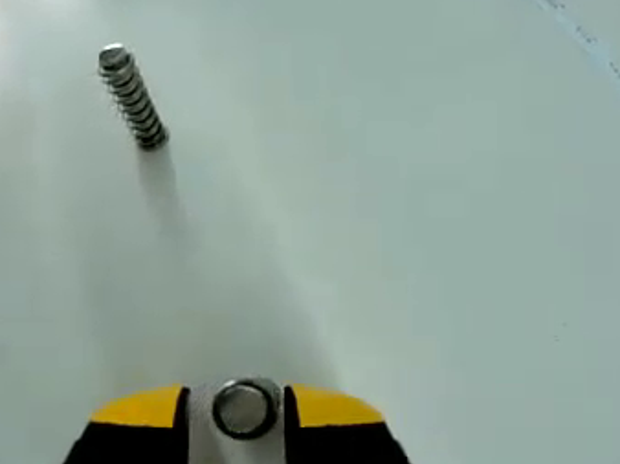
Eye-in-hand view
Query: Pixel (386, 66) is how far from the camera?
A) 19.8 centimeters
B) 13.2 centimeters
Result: A
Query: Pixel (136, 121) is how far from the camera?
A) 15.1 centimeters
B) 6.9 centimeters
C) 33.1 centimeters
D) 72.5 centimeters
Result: A
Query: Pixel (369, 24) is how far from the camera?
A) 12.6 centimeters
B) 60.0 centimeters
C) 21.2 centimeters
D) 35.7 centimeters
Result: C
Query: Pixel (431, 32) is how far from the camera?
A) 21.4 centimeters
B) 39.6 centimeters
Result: A
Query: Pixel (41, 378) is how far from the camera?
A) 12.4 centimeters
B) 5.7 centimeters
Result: A
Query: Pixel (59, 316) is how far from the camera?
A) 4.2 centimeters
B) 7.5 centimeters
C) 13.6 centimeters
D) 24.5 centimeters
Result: C
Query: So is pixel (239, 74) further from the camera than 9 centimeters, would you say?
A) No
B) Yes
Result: B
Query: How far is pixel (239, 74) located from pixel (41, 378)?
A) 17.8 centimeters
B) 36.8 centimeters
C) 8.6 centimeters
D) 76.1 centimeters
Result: A
